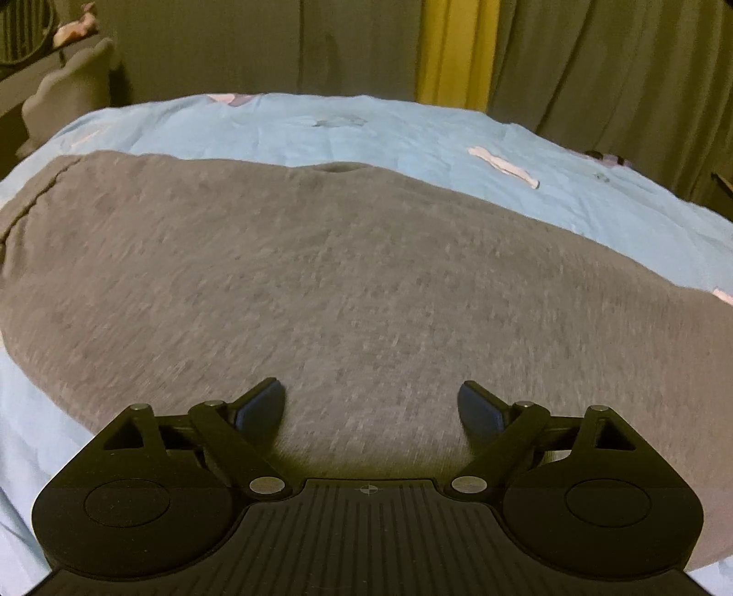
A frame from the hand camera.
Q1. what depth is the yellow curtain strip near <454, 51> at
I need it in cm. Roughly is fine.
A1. 81

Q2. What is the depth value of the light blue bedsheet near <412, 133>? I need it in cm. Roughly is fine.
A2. 37

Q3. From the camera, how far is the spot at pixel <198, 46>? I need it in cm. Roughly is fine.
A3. 91

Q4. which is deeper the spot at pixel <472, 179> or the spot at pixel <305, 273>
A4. spot at pixel <472, 179>

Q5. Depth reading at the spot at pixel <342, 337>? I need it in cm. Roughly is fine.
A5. 18

